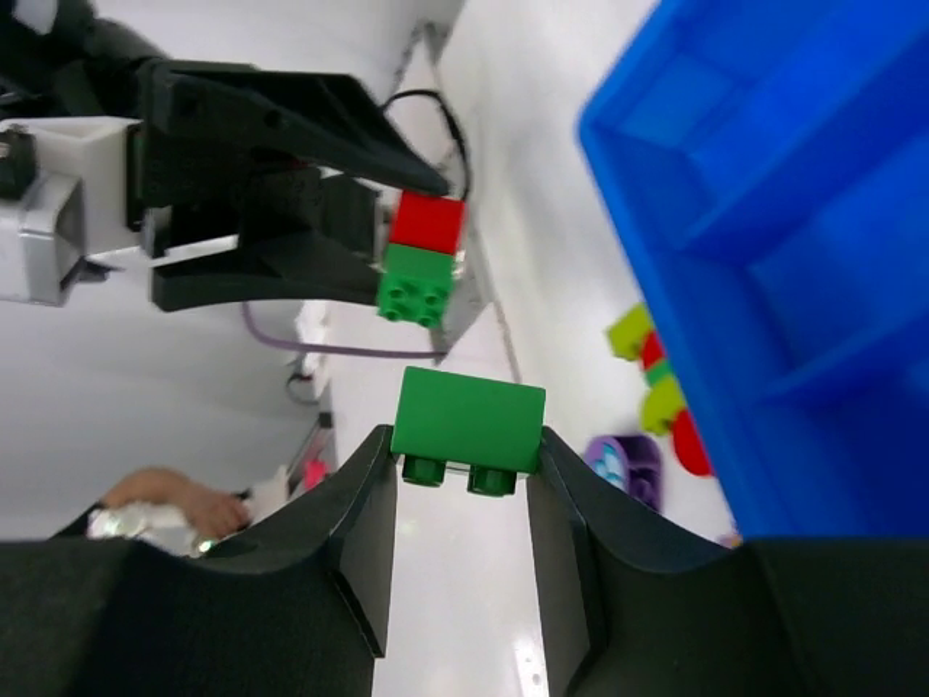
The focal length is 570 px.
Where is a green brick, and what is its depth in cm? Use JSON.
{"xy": [414, 291], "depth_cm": 25.7}
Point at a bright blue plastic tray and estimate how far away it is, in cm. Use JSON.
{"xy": [756, 129], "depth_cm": 30.0}
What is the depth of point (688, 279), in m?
0.259
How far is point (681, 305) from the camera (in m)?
0.245
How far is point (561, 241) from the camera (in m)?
0.448
